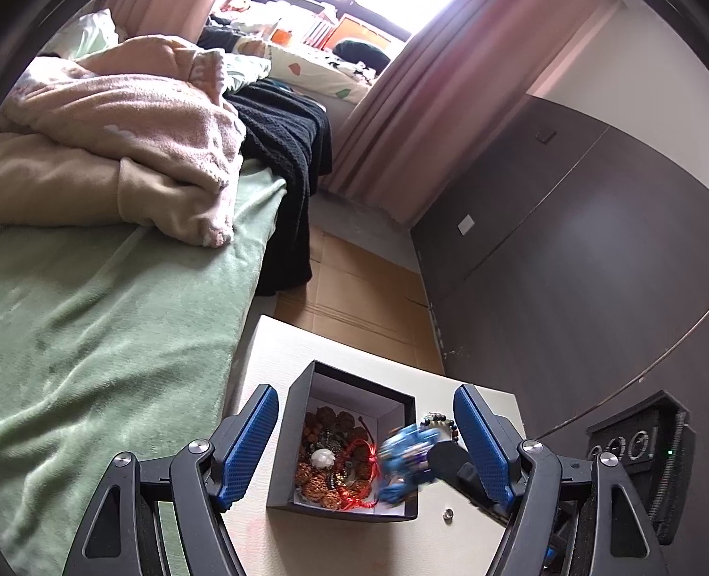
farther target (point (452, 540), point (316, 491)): Point (452, 540)
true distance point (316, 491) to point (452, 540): 18 centimeters
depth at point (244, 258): 35 centimeters
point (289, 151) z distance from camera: 54 centimeters
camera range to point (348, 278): 116 centimeters
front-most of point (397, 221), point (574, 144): Point (574, 144)
